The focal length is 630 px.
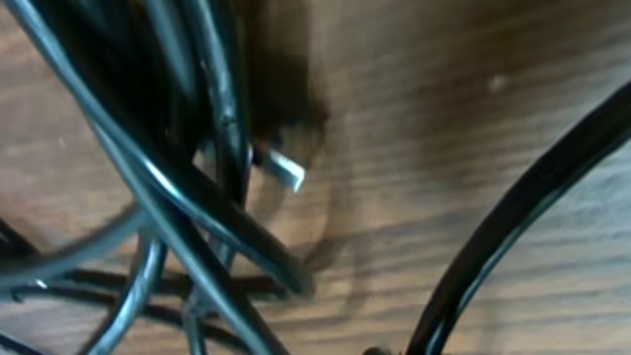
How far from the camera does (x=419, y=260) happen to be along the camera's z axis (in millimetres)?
127

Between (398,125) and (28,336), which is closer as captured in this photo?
(398,125)

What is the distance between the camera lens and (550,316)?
0.405 feet

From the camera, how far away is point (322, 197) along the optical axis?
4.85 inches

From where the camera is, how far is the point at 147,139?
83 mm

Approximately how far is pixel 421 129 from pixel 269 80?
1.02 inches

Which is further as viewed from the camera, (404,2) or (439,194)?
(439,194)

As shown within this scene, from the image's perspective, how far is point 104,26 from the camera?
0.255 feet

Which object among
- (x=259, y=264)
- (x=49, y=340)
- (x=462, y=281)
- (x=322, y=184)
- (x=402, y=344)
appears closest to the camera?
(x=462, y=281)

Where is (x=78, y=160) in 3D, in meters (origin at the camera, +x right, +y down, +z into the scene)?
(-0.051, -0.004, 0.150)

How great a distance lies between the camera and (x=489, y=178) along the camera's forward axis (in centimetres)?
10.0

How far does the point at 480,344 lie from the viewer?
14.3cm

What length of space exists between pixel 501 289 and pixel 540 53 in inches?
2.35

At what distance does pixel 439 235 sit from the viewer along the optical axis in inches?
4.62

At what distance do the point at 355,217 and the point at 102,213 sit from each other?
72 millimetres

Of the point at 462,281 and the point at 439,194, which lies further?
the point at 439,194

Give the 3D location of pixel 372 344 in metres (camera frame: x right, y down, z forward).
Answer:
(0.015, 0.043, 0.165)

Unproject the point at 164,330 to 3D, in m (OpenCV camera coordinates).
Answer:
(-0.048, 0.050, 0.219)

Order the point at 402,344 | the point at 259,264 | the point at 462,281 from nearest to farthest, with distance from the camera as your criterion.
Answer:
the point at 462,281 < the point at 259,264 < the point at 402,344

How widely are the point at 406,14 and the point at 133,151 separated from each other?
0.127 feet

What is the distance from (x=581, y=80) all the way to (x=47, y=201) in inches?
5.52

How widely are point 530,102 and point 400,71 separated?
0.76 inches

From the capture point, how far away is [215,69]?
8.4 cm
